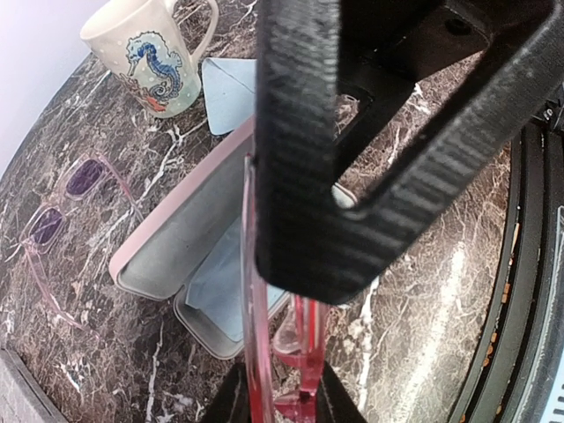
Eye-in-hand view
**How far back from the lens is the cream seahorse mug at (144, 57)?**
approximately 0.244 m

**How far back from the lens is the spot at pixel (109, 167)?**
approximately 0.322 m

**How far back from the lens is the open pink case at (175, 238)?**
approximately 0.193 m

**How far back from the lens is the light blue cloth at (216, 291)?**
approximately 0.230 m

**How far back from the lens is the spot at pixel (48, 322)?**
approximately 0.260 m

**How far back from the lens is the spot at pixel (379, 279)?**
approximately 0.217 m

